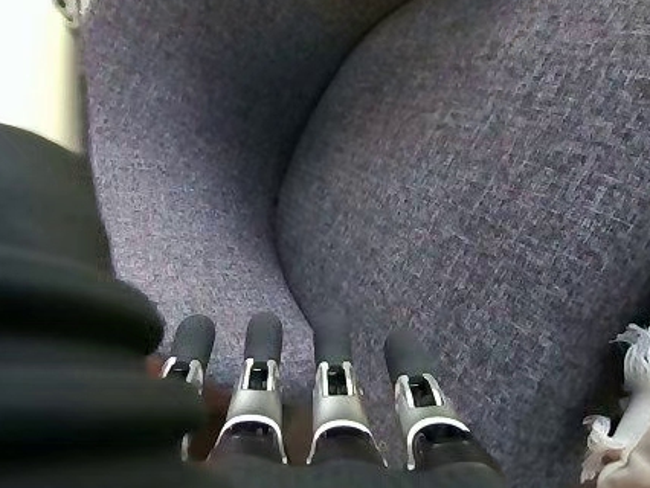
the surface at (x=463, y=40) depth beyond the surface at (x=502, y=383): 0.18 meters
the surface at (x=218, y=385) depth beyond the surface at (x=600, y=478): 0.13 meters
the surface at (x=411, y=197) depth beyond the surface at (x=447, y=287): 0.08 meters
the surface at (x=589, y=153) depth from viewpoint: 0.41 meters
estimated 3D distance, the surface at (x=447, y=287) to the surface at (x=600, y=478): 0.17 meters
